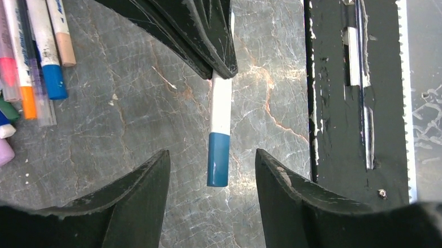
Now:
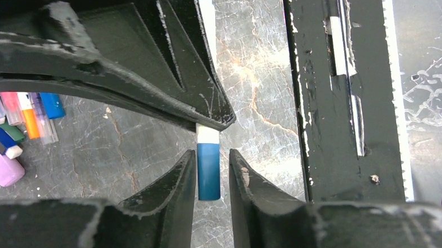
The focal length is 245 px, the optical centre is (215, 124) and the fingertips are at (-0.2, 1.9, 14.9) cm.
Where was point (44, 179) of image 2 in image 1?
[35, 165]
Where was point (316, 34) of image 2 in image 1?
[333, 42]
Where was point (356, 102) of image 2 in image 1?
[368, 114]
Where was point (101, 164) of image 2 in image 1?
[101, 154]
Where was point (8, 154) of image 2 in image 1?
out of view
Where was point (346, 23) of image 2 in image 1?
[363, 35]
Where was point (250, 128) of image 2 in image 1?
[261, 130]
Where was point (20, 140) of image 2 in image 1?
[14, 119]
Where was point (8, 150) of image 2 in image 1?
out of view
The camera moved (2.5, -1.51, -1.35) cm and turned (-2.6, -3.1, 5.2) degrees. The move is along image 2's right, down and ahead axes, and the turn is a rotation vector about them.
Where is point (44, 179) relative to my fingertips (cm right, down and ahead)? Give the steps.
Same point in image 1: (35, 165)
Lens distortion: small
With the camera's turn undone = (35, 165) rotated by (2.6, 3.1, -5.2) degrees = (60, 167)
Shift in x = 60 - 44 = 16 px
Pixels from centre = 60 - 215 = -155 px
Depth = (focal length * move right - pixels from centre * move ahead) / shift = (245 * 2.5 - (-155) * (-1.35)) / 16 = (612.5 - 209.25) / 16 = 403.25 / 16 = 25.2 cm
Right of the camera ≈ -17.8 cm
Down from the camera ≈ 5.7 cm
From the fingertips = (right, down, depth) - fingertips = (-17.8, 5.7, 25.2) - (-0.2, 1.9, 14.9) = (-17.6, 3.8, 10.3) cm
Would closing now pinch that exact spot? no
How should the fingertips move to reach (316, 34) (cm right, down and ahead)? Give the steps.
Same point in image 1: (333, 42)
Lens distortion: small
With the camera's turn undone = (333, 42) rotated by (2.6, 3.1, -5.2) degrees = (343, 15)
Shift in x = 343 - 316 = 27 px
Pixels from centre = 343 - 215 = 128 px
Depth = (focal length * move right - pixels from centre * move ahead) / shift = (245 * 2.5 - 128 * (-1.35)) / 27 = (612.5 - (-172.8)) / 27 = 785.3 / 27 = 29.1 cm
Right of the camera ≈ 12.1 cm
Down from the camera ≈ -10.9 cm
From the fingertips = (right, down, depth) - fingertips = (12.1, -10.9, 29.1) - (-0.2, 1.9, 14.9) = (12.3, -12.8, 14.2) cm
Would closing now pinch that exact spot? no
